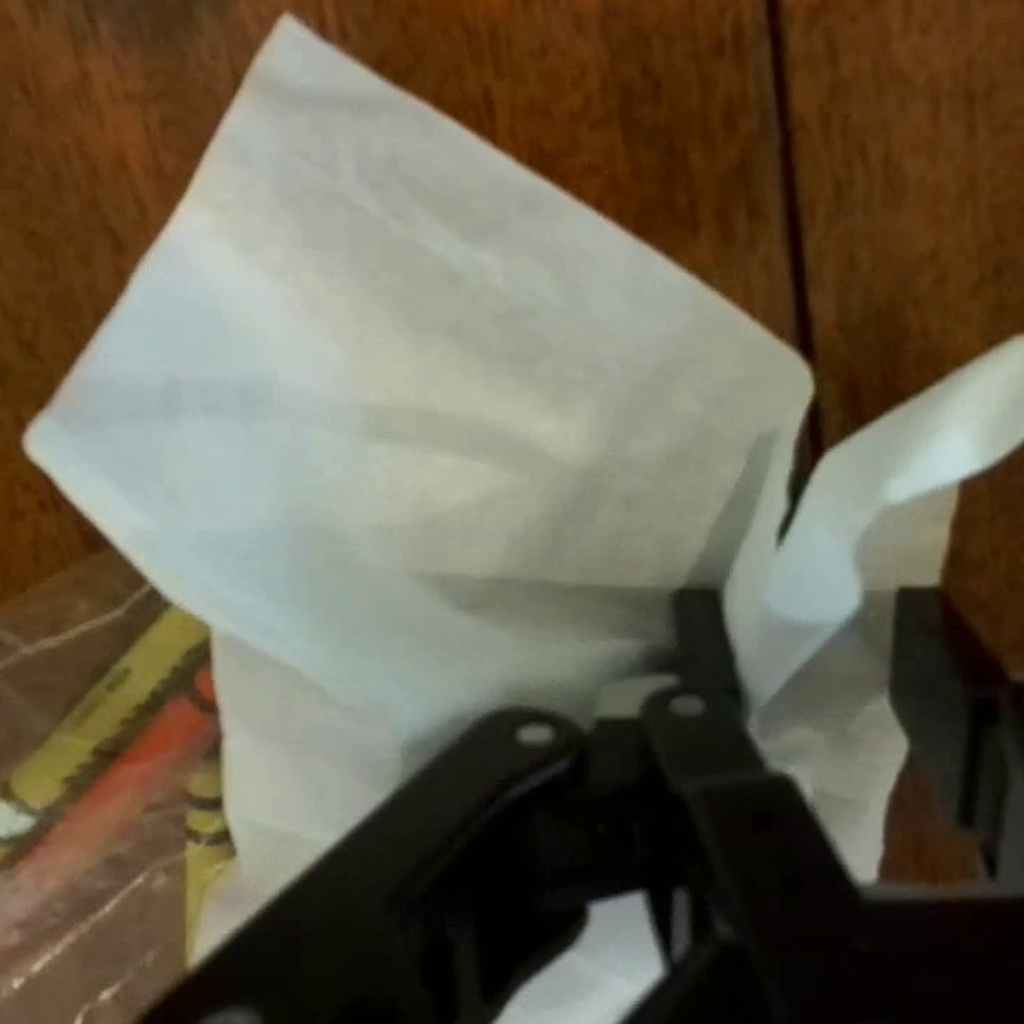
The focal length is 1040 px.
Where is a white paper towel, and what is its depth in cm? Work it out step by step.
Location: (421, 421)
Endpoints: (57, 395), (899, 759)
Size in the image = sqrt((899 - 57)^2 + (759 - 395)^2) = 917 px
Actual size: about 13.7 cm
Depth = focal length * actual size / size in the image = 1040 * 13.7 / 917 = 15.5 cm
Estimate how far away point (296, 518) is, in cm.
15.0
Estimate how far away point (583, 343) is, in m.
0.15
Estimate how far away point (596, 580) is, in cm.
15.9
